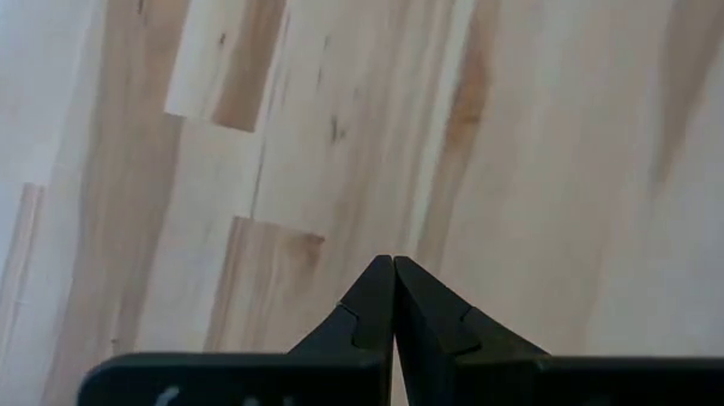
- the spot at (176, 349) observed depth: 0.18 metres
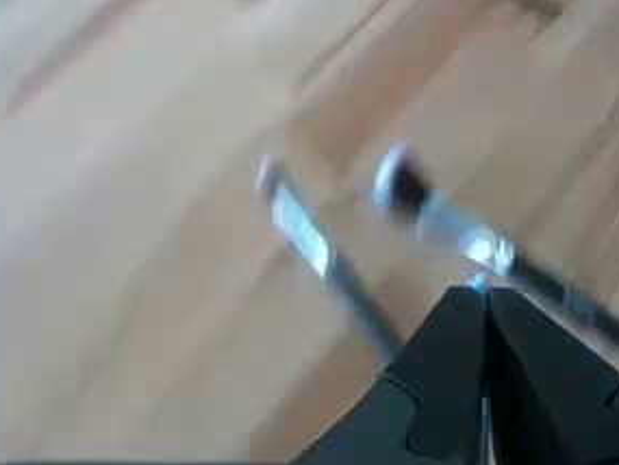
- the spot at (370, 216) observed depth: 0.32 metres
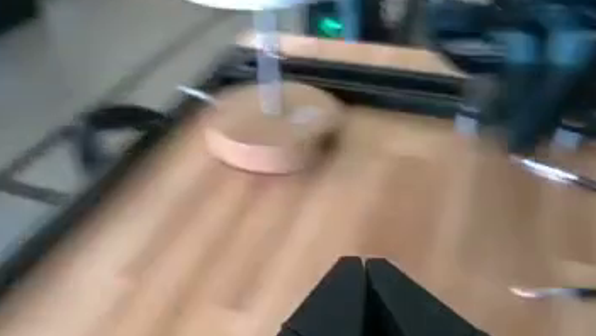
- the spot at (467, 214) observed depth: 0.49 metres
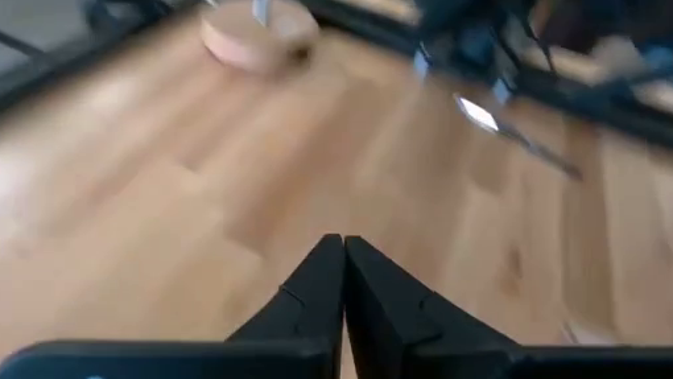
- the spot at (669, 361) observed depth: 0.04 metres
